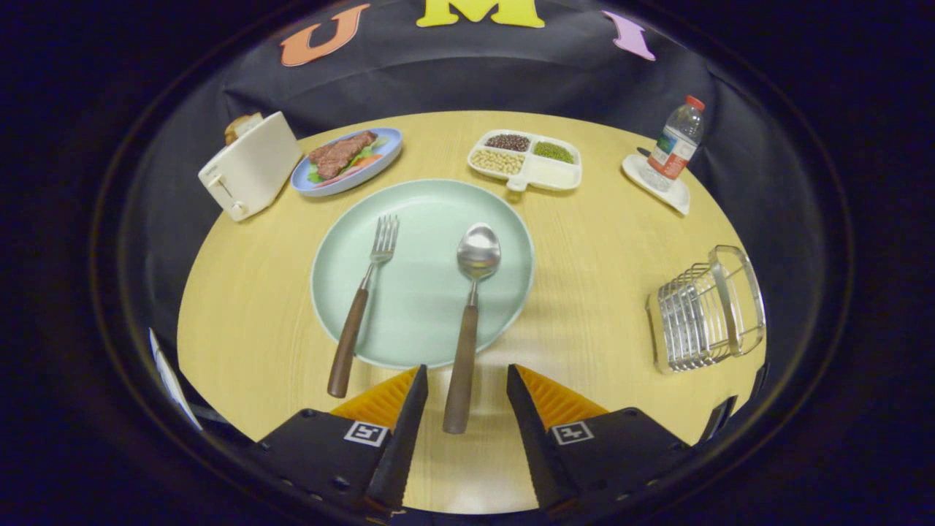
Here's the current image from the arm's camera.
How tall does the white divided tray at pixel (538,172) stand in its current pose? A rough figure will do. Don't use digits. nineteen millimetres
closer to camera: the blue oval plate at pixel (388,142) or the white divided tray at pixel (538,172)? the white divided tray
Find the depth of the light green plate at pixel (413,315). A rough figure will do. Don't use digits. one hundred eighty-eight millimetres
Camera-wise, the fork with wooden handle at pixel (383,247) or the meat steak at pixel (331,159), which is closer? the fork with wooden handle
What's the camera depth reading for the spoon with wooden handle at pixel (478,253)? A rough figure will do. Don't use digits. two hundred seven millimetres
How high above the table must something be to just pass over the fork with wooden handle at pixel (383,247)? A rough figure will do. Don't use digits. fifty-two millimetres
